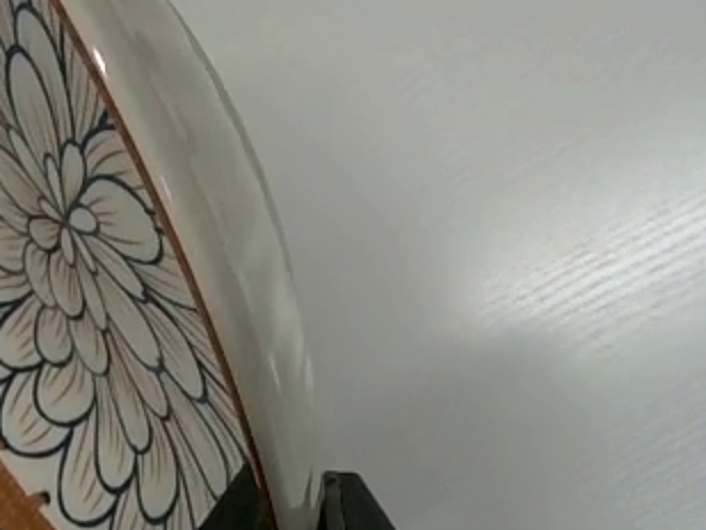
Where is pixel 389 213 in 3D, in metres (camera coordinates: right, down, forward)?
(0.016, -0.022, 0.400)

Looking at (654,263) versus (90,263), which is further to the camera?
(654,263)

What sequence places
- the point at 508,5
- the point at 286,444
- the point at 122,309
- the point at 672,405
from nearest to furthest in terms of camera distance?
the point at 286,444 → the point at 122,309 → the point at 672,405 → the point at 508,5

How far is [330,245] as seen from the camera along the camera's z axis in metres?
0.403

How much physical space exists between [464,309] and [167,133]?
296 mm

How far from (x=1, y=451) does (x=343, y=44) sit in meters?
0.252

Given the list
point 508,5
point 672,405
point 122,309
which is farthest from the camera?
point 508,5

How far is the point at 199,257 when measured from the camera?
106 mm

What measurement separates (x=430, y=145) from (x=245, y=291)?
298mm

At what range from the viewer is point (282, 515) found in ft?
0.364

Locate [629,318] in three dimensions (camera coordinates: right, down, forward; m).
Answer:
(0.115, 0.023, 0.378)

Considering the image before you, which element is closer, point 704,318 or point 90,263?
point 90,263

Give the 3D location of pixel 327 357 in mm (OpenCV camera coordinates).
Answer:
(-11, 41, 396)

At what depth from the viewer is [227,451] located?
6.96 inches

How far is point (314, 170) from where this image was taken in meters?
0.408

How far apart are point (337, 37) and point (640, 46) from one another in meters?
0.129

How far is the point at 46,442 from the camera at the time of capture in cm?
21.7

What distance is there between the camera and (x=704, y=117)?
0.382m

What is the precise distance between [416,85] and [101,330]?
0.791 feet

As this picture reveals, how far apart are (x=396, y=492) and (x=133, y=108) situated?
310 millimetres

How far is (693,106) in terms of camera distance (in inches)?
15.07

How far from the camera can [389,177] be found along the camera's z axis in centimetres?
40.2

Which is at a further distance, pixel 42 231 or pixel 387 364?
pixel 387 364
